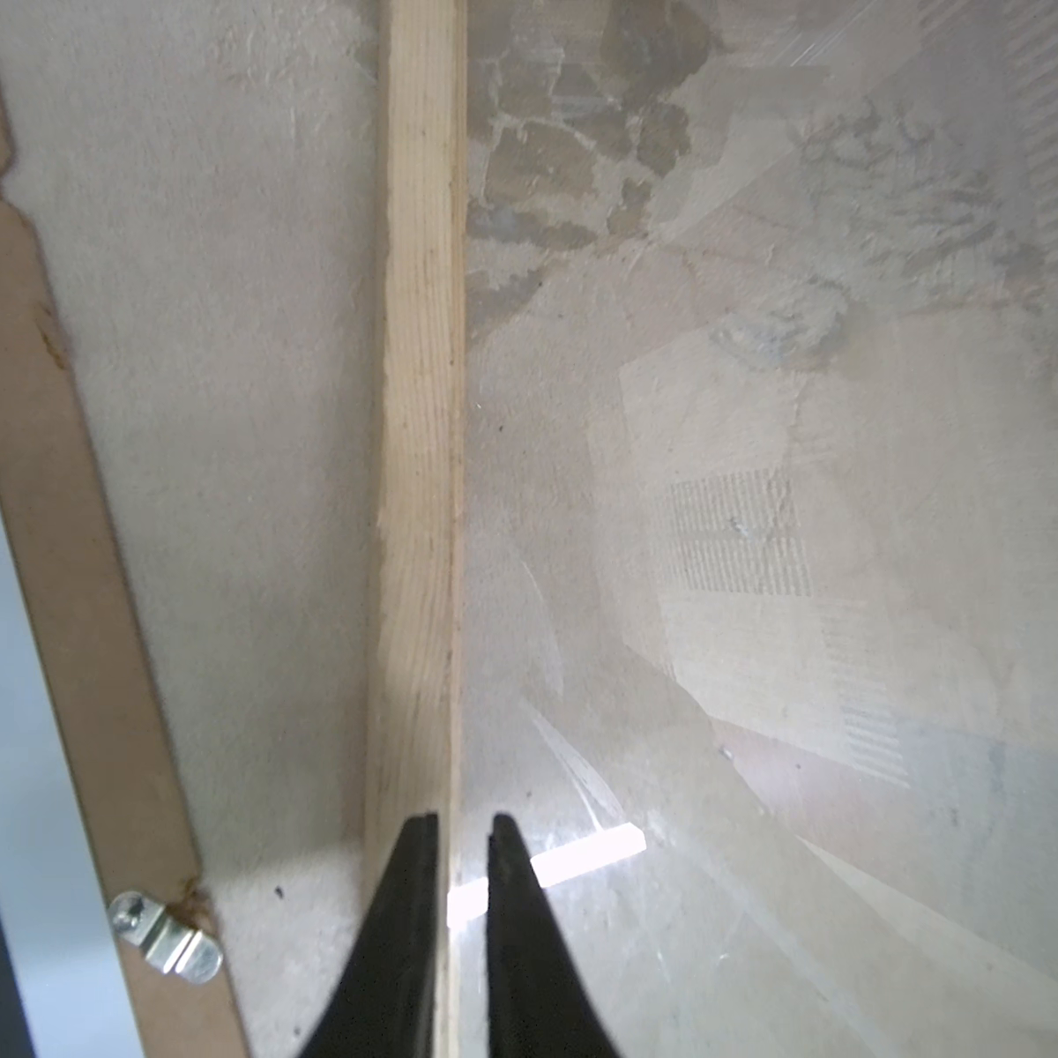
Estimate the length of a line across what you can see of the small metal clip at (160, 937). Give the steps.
Actual size ≈ 2.4 cm
Edge pixels: (110, 903), (215, 974)
Apparent size = sqrt((215 - 110)^2 + (974 - 903)^2) = 127 px
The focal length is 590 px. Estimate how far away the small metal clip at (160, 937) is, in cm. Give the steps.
Distance = focal length * actual size / apparent size = 590 * 2.4 / 127 = 11.1 cm
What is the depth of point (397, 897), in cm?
7.5
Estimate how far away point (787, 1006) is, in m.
0.148
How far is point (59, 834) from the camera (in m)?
0.111
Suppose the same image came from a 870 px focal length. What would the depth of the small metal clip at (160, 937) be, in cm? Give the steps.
Distance = focal length * actual size / apparent size = 870 * 2.4 / 127 = 16.4 cm
